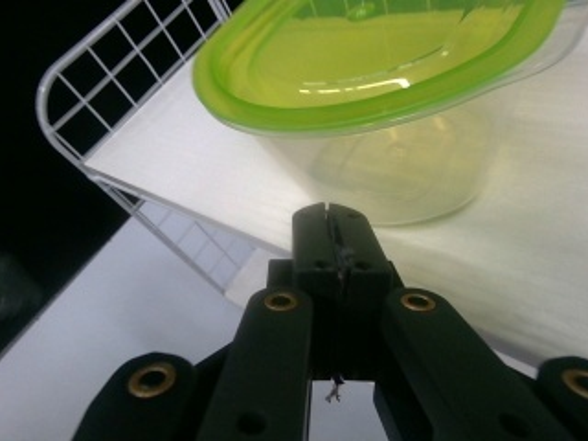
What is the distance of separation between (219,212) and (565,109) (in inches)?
5.55

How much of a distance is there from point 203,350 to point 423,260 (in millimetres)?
298

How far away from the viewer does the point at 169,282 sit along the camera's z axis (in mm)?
445

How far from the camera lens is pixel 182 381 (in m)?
0.056

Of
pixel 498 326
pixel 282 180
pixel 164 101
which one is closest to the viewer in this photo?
pixel 498 326

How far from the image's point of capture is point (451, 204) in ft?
0.457

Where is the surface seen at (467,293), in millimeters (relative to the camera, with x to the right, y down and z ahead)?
(51, 21, 117)

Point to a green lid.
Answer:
[373,83]

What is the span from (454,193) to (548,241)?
3.2 centimetres

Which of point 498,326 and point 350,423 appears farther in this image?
point 350,423

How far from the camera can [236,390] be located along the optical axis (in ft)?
0.169

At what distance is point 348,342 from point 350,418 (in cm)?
24.7

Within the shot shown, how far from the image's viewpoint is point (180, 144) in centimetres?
22.4

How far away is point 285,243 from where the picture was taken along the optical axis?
0.487 feet

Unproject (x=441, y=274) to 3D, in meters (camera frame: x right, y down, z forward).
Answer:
(0.044, 0.016, 0.121)

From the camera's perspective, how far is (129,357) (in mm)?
403

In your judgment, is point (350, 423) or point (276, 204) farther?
point (350, 423)

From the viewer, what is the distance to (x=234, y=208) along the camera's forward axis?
173 mm
